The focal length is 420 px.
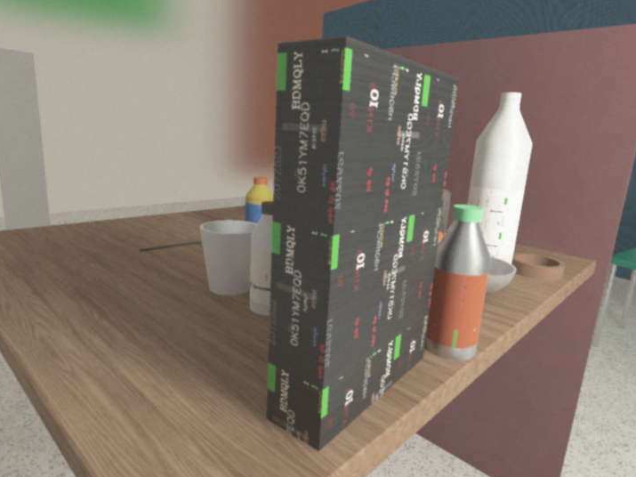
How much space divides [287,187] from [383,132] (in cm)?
7.9

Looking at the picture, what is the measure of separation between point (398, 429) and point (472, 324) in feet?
0.496

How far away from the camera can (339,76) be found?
0.252 meters

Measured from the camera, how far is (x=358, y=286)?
312 mm

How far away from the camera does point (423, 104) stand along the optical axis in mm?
340

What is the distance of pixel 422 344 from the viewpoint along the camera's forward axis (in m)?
0.444

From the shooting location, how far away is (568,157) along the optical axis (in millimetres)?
987

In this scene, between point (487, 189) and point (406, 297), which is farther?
point (487, 189)

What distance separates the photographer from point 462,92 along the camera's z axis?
1.139 metres

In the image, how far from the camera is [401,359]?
407 millimetres

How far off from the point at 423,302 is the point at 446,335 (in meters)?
0.057

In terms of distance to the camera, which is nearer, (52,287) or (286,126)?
(286,126)

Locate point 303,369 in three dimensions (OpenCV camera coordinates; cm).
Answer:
(-1.0, 9.6, 31.1)

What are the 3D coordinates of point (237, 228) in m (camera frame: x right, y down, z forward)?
(-0.122, -0.016, 0.643)

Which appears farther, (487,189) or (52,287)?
(487,189)

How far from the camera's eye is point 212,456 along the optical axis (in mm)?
306

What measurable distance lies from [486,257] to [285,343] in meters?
0.236

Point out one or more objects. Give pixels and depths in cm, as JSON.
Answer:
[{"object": "box", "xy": [351, 227], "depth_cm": 29.0}, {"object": "cup", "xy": [228, 255], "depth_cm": 57.5}, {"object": "bottle", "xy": [501, 176], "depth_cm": 68.7}]
